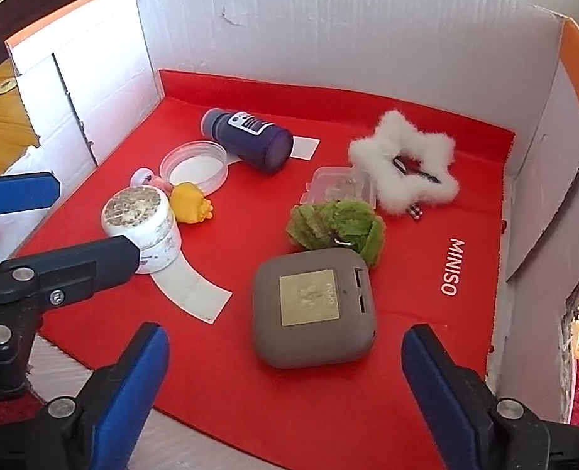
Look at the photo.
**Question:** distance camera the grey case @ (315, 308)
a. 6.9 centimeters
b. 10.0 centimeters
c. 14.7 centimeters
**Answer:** c

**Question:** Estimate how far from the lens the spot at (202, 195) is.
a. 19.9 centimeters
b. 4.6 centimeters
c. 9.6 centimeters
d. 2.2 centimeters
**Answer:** a

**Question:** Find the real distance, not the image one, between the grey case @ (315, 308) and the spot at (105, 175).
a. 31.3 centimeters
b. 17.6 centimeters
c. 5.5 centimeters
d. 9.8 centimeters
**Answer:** b

